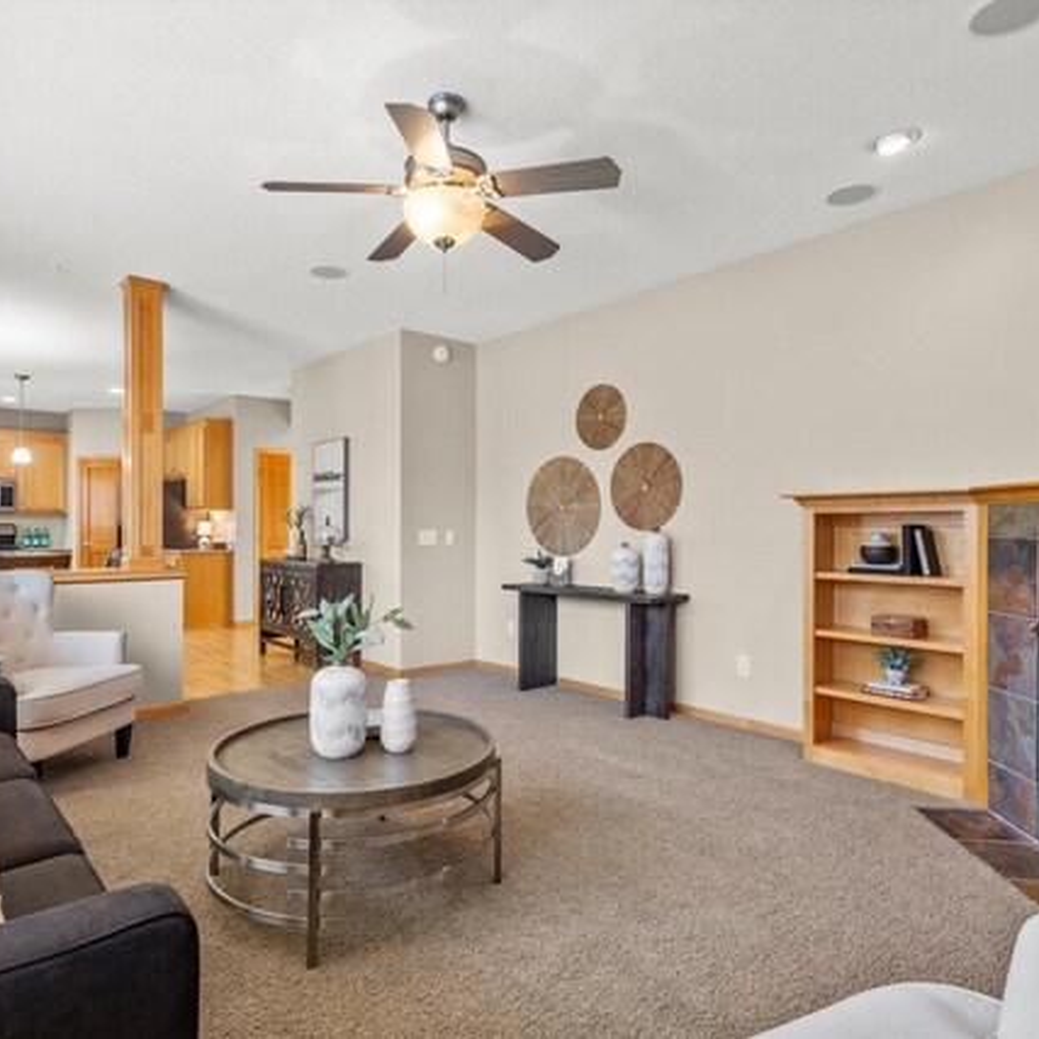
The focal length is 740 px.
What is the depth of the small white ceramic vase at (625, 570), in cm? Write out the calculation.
Endpoints: (625, 541), (623, 593)
Actual size ≈ 32.6 cm
Apparent size = √((625 − 623)² + (593 − 541)²) = 52 px
Distance from the camera = focal length × actual size / apparent size = 740 × 32.6 / 52 = 463.9 cm
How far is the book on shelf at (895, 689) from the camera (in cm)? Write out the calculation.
Endpoints: (861, 687), (929, 692)
Actual size ≈ 31.6 cm
Apparent size = √((929 − 861)² + (692 − 687)²) = 68 px
Distance from the camera = focal length × actual size / apparent size = 740 × 31.6 / 68 = 343.9 cm
